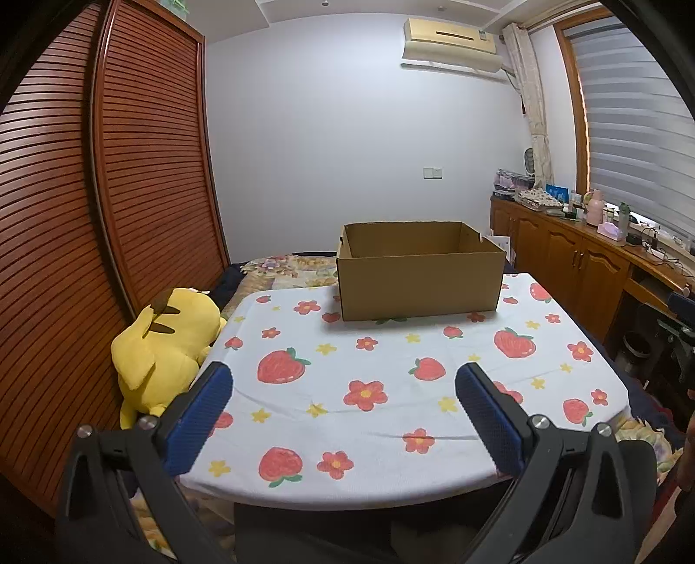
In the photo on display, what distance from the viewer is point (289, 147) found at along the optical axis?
1944 mm

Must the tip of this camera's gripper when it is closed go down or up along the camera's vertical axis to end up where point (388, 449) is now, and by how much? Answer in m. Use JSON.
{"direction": "down", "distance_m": 0.142}

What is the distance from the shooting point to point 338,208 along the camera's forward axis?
2.198 metres

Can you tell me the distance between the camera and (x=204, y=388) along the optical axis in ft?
0.278

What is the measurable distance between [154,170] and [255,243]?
1.629 m

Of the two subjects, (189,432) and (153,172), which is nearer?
(189,432)

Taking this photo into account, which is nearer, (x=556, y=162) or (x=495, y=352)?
(x=495, y=352)

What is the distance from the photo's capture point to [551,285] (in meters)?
1.426

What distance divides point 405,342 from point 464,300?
148 millimetres

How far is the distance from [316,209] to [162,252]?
1.575 m

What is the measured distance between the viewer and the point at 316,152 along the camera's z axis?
1.974m

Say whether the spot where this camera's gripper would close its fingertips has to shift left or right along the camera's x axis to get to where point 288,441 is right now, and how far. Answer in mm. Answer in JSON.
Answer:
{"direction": "left", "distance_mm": 65}

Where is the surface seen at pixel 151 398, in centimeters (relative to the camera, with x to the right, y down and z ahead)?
(-46.7, 26.9, 47.4)

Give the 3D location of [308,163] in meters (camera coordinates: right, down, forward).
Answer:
(-0.300, -1.021, 2.017)

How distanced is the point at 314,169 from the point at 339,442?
2131 mm

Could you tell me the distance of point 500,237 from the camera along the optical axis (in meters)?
1.990

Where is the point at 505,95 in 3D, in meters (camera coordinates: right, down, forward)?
(1.498, -1.795, 1.647)

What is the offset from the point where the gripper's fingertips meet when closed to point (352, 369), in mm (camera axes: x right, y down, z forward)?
(11, 84, 244)

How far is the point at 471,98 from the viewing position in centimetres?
171.2

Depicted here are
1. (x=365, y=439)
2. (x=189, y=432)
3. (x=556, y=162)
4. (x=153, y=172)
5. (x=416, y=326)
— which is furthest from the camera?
(x=556, y=162)

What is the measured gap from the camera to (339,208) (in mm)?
2198

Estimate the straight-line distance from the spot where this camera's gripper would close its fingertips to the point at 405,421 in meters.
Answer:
0.209

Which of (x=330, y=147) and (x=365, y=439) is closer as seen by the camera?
(x=365, y=439)

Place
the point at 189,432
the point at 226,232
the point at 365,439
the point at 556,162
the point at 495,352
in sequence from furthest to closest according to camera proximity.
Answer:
1. the point at 226,232
2. the point at 556,162
3. the point at 495,352
4. the point at 365,439
5. the point at 189,432

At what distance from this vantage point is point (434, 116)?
181.5 centimetres

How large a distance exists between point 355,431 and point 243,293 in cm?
90.8

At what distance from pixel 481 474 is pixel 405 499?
83 millimetres
